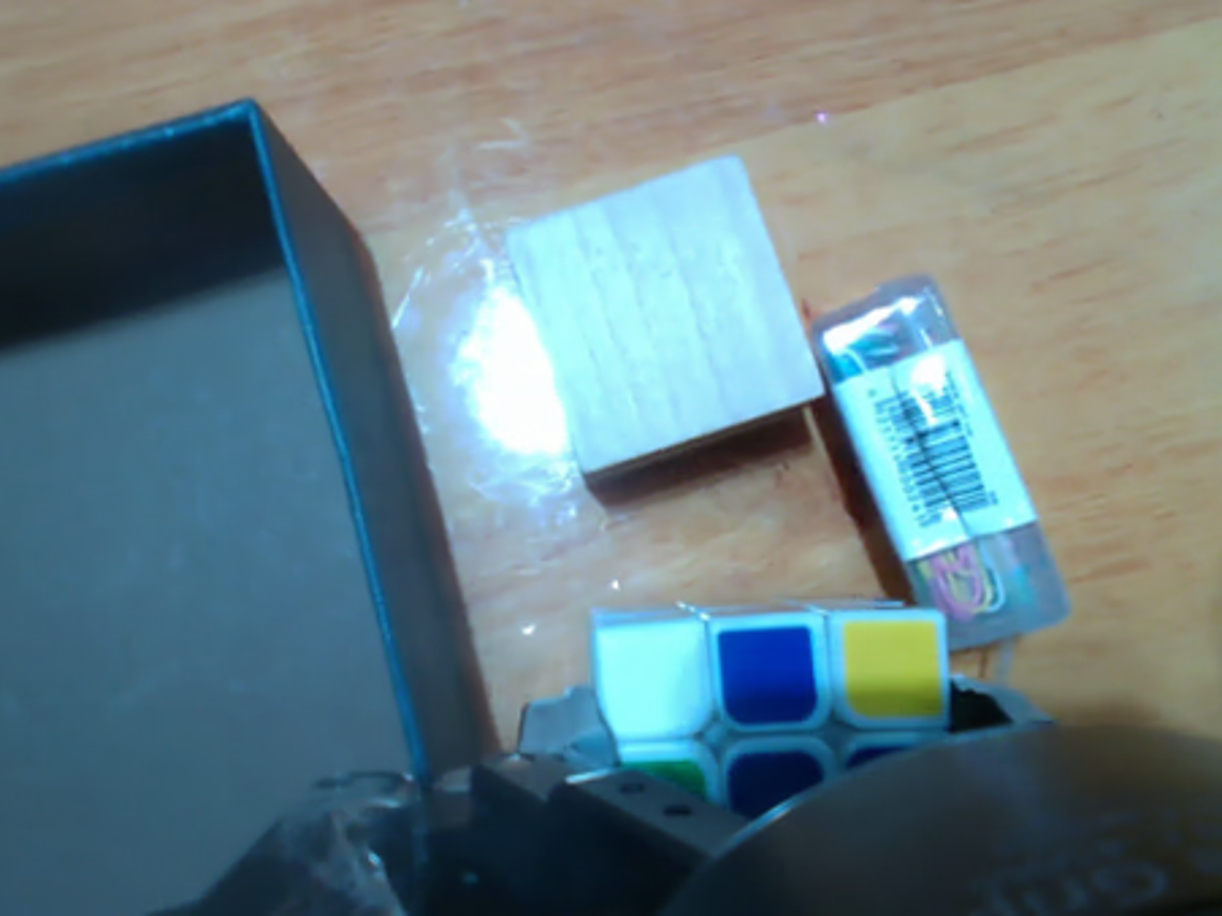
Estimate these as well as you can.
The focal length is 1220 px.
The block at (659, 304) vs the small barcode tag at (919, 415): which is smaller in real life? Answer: the small barcode tag
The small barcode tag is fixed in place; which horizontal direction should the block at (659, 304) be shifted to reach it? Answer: right
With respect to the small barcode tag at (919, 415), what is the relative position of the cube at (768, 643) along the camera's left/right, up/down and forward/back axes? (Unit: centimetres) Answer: 3.8 cm left, 3.2 cm down, 5.9 cm back
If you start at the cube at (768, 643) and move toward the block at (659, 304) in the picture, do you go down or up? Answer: up
